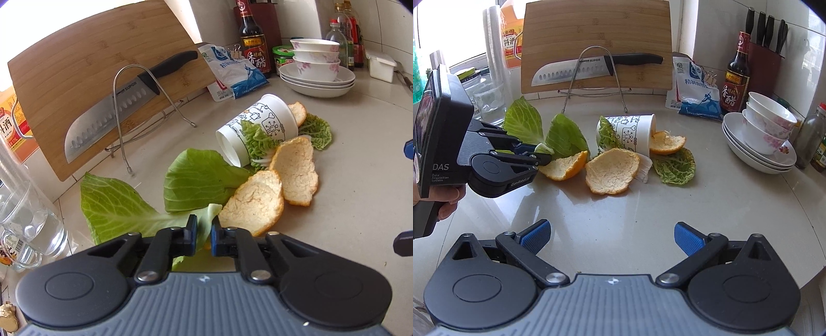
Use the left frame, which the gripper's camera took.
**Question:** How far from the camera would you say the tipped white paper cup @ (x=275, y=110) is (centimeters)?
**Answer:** 20.0 cm

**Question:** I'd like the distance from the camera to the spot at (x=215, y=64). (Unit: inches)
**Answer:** 15.1 in

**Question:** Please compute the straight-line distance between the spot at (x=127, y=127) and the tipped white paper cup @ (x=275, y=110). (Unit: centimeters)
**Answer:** 21.9 cm

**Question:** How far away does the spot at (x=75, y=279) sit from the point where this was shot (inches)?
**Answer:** 2.0 in

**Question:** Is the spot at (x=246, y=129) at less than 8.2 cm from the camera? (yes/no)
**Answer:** no

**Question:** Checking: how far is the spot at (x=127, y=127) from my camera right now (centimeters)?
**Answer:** 28.4 cm

